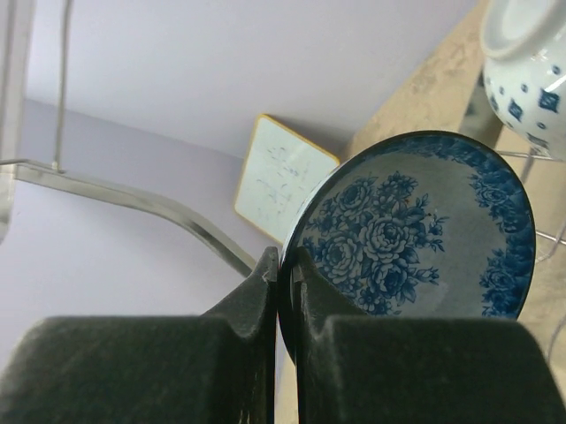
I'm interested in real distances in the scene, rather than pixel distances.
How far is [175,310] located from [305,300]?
83.0 cm

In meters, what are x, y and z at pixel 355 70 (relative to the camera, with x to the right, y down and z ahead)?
(0.105, -0.230, 0.542)

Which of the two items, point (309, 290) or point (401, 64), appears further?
point (401, 64)

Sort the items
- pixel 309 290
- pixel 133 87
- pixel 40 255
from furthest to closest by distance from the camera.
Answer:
pixel 40 255 → pixel 133 87 → pixel 309 290

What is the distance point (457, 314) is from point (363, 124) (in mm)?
553

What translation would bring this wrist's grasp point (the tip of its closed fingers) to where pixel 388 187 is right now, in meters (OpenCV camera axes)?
(0.046, -0.029, 0.005)

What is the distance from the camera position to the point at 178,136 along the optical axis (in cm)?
89.9

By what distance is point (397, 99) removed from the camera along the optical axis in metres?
0.540

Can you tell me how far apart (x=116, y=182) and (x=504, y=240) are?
2.926 ft

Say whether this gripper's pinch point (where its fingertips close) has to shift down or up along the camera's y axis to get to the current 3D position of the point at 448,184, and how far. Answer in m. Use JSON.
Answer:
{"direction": "up", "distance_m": 0.031}

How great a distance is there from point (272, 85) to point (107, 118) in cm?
50.6

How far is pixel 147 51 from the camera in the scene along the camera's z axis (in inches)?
23.86

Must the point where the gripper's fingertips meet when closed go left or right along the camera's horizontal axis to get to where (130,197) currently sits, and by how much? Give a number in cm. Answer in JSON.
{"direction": "left", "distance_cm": 10.5}

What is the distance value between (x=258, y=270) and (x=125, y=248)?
0.836 metres

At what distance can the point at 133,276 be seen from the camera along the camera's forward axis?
2.747 ft

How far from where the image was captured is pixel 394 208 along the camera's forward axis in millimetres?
159

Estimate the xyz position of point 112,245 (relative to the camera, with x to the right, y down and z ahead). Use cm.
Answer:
(-43.0, 7.0, 84.3)

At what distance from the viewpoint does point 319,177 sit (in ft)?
2.443

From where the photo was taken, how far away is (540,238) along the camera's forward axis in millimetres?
236

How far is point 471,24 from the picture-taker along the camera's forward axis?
0.383 m

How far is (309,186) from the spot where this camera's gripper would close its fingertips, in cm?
62.5

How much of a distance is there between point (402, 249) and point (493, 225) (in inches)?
1.79

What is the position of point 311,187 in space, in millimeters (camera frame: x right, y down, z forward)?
(50, -64, 767)

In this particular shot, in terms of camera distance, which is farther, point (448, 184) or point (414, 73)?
point (414, 73)

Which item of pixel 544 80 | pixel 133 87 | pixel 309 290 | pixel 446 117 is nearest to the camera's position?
pixel 309 290

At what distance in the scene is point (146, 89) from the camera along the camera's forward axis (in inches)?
28.38

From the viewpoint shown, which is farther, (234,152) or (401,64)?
(234,152)
